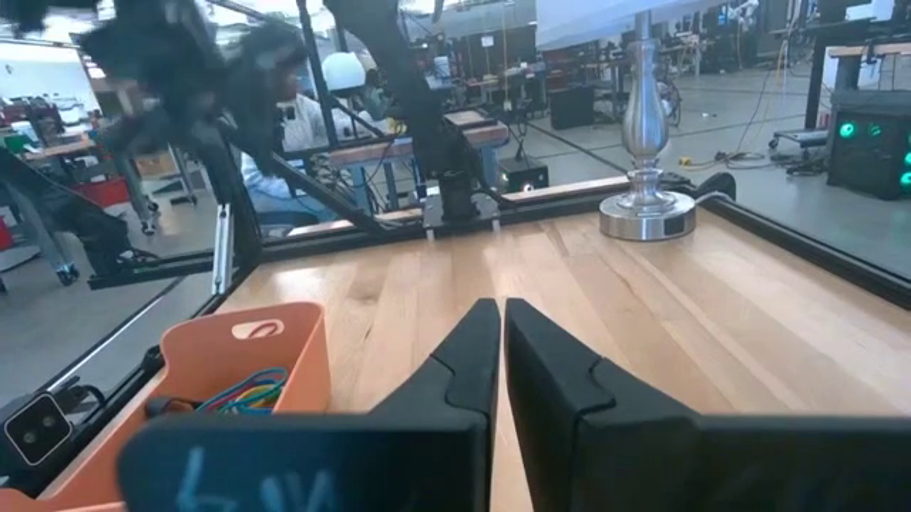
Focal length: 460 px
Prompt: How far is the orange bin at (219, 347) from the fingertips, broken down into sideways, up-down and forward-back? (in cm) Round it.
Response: left: 22, down: 16, forward: 26

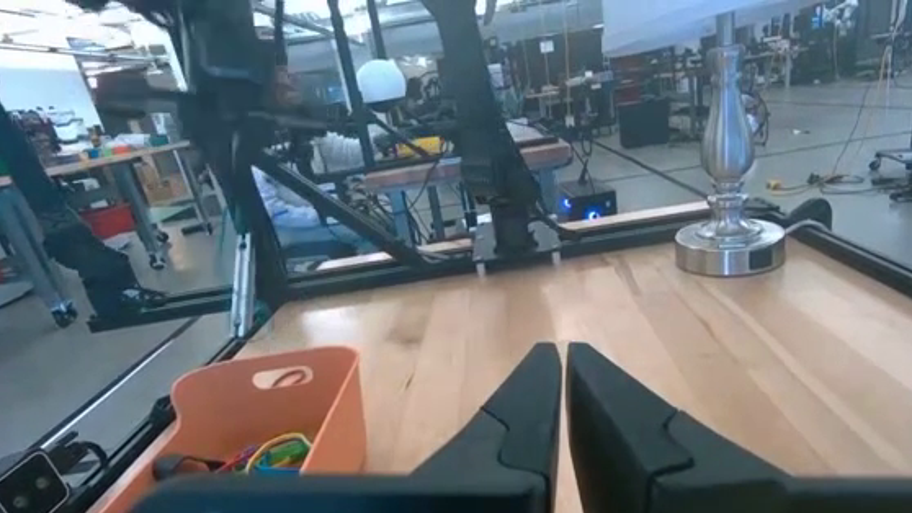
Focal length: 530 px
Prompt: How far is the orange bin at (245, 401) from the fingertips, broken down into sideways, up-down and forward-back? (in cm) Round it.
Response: left: 21, down: 17, forward: 26

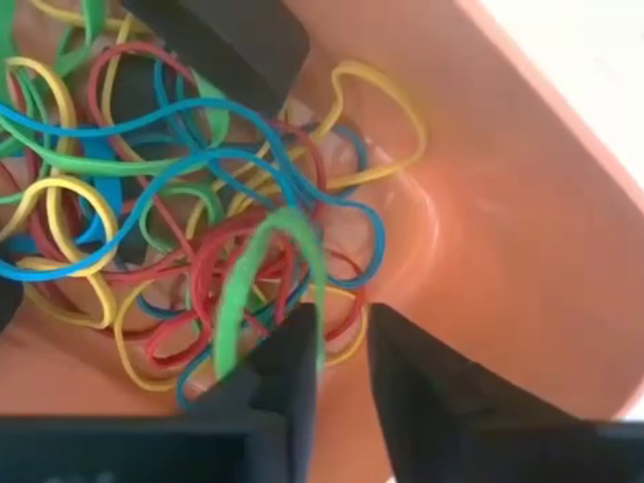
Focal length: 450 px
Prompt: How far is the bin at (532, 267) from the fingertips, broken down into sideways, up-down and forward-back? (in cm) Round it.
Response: right: 5, up: 1, forward: 1

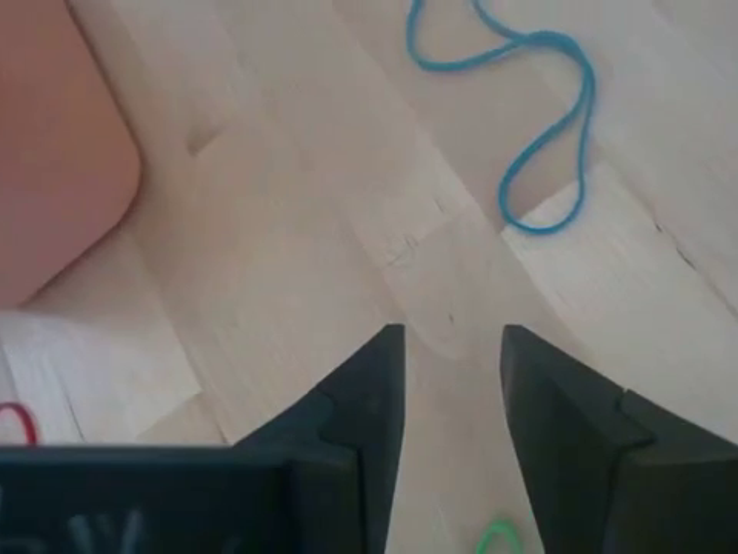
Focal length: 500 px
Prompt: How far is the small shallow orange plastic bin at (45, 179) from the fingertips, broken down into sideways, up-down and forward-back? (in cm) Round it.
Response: left: 15, up: 2, forward: 9

